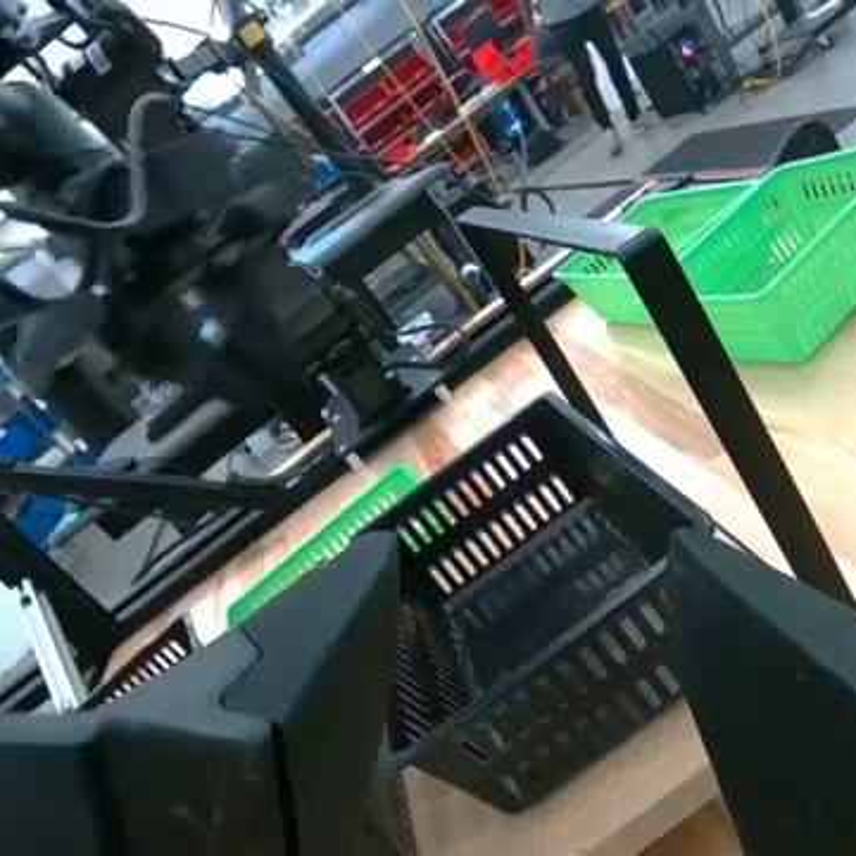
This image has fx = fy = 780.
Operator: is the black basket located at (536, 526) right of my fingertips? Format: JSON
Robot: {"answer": true}
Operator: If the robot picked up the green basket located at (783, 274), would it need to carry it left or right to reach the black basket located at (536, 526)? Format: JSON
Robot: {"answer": "left"}
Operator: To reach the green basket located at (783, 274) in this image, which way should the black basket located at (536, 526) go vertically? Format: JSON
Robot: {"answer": "up"}
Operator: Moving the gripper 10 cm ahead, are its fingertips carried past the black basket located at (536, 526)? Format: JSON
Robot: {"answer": false}
